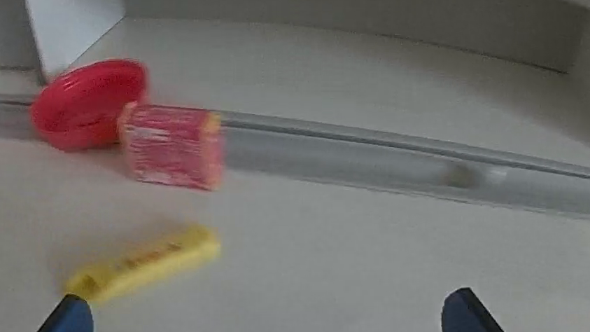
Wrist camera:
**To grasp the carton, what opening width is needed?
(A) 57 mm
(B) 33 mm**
A

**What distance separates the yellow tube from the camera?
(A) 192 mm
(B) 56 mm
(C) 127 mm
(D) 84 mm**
A

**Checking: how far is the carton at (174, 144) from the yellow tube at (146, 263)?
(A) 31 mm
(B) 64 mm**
B

